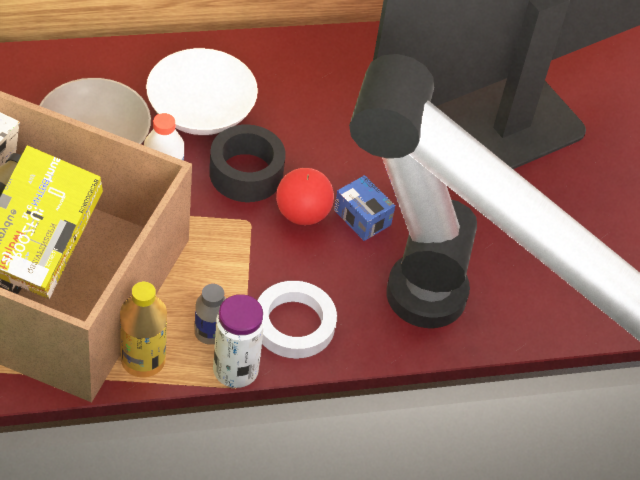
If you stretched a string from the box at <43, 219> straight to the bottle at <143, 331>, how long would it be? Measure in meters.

0.20 meters

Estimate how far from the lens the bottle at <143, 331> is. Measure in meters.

1.90 meters

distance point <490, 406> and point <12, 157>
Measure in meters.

0.84 meters

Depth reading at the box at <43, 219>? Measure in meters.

1.93 meters

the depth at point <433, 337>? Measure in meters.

2.08 meters

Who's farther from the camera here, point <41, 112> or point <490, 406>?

Point <41, 112>

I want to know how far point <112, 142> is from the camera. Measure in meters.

2.02 meters

